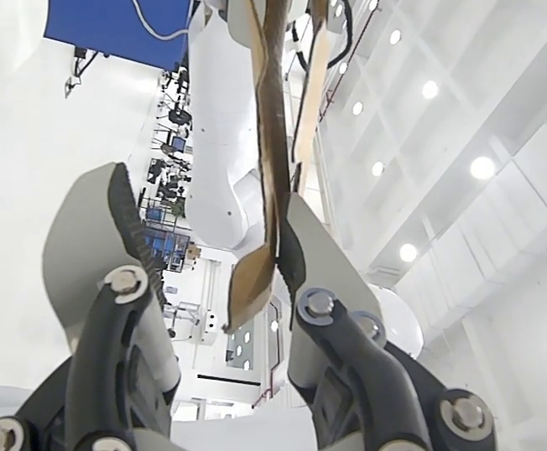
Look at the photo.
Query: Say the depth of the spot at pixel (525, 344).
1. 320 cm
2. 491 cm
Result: 2
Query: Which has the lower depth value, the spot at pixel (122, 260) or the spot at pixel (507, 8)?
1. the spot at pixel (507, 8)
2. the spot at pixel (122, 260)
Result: 2
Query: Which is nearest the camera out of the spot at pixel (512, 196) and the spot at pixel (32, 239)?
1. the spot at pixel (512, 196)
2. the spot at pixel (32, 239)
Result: 2
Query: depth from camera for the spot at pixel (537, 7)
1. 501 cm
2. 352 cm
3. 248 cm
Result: 1
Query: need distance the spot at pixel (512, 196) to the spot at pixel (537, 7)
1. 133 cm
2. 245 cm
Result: 2
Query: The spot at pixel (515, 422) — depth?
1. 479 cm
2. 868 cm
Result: 1
